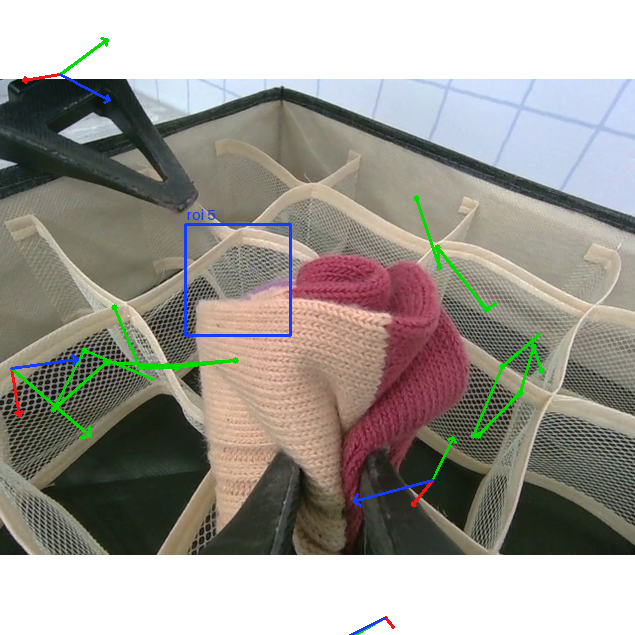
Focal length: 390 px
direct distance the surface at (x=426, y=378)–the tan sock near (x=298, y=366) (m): 0.03
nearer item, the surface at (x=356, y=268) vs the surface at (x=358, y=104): surface at (x=356, y=268)
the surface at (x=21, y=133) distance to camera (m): 0.15
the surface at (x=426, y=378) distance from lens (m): 0.08
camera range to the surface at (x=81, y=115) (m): 0.17
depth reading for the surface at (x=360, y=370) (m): 0.07
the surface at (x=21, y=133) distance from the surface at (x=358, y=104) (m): 0.33
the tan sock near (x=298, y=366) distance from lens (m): 0.08
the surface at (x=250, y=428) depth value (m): 0.09
